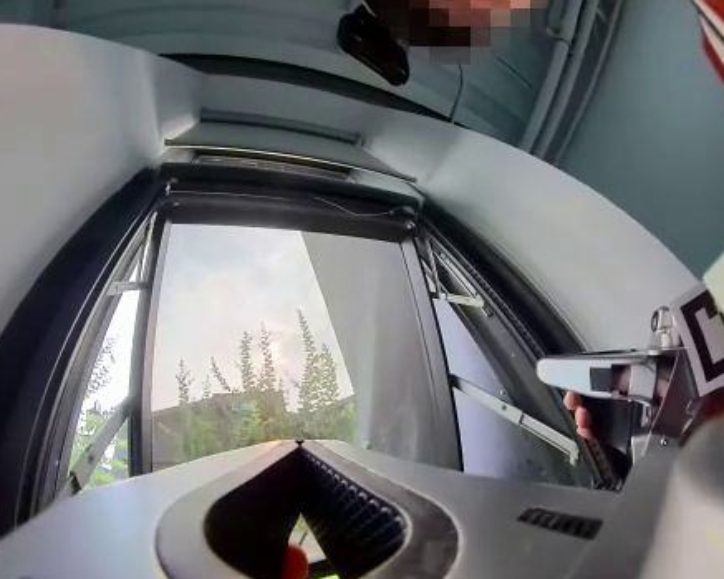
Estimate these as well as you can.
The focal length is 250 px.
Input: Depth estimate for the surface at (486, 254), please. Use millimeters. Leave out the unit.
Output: 579
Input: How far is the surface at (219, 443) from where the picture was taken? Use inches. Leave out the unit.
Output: 13.9
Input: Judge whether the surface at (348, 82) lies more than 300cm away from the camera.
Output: no
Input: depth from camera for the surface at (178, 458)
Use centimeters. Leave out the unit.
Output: 30.1
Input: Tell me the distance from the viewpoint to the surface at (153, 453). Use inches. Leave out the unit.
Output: 11.1
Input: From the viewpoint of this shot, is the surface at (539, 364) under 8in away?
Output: no
